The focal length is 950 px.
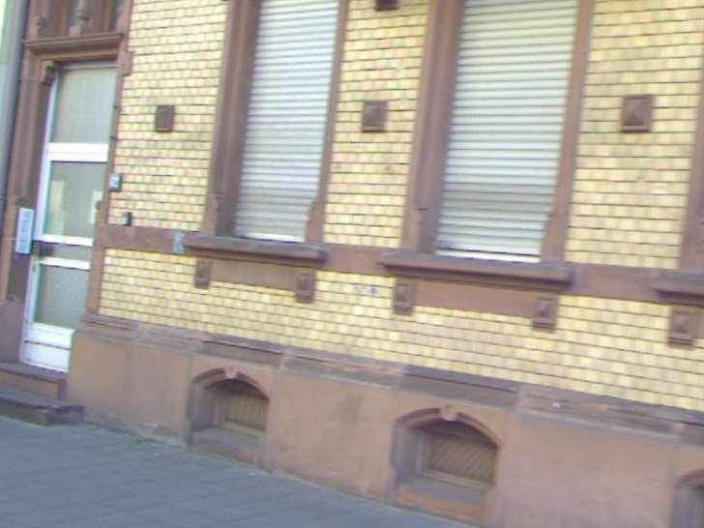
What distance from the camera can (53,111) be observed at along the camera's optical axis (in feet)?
35.7

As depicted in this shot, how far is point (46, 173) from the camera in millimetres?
10741

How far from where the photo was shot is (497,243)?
22.3 feet

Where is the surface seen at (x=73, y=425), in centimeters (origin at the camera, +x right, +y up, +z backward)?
(-244, -142, -934)

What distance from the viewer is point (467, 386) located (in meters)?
6.54

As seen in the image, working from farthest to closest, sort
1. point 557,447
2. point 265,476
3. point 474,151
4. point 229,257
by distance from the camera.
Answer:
point 229,257 > point 265,476 > point 474,151 > point 557,447

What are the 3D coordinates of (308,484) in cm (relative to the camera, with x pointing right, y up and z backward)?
(-32, -162, -742)

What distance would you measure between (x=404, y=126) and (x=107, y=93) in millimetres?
4000

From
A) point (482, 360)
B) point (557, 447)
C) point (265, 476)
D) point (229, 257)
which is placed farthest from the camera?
point (229, 257)

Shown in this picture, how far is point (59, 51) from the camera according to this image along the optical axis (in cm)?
1048

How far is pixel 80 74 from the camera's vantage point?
10.6 meters

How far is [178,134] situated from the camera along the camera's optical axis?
906cm

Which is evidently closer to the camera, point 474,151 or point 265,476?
point 474,151

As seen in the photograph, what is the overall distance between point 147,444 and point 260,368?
144cm

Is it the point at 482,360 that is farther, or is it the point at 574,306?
the point at 482,360

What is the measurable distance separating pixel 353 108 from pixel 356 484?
2.75m

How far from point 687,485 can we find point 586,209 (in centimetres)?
186

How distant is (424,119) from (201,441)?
10.5ft

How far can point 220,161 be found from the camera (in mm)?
8668

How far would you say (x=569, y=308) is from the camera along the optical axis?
20.1 feet

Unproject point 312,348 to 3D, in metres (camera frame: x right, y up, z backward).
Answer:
(-0.29, -0.64, -7.70)

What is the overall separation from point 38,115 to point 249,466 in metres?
4.74

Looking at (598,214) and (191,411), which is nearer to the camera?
(598,214)
